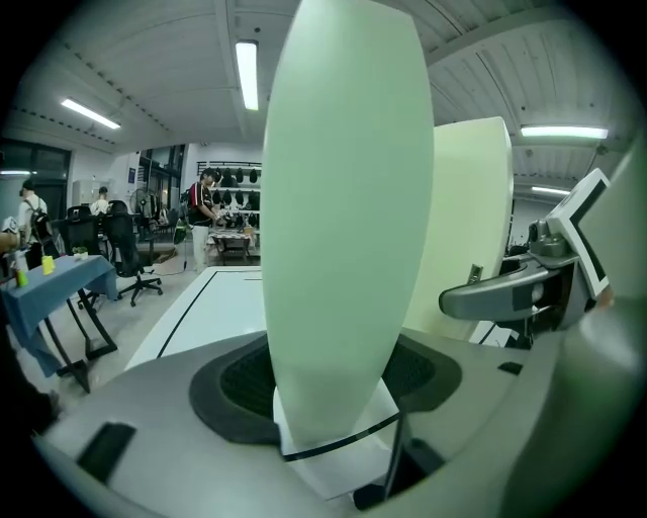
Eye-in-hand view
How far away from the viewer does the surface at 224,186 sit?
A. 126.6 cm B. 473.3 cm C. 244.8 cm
C
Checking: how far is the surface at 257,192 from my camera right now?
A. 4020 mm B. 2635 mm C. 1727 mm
B
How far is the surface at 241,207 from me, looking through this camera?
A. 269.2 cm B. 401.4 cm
A
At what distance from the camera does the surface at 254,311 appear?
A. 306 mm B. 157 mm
A
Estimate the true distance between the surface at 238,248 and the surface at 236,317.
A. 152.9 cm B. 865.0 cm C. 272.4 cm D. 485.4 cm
C
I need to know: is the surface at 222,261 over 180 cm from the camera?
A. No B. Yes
B
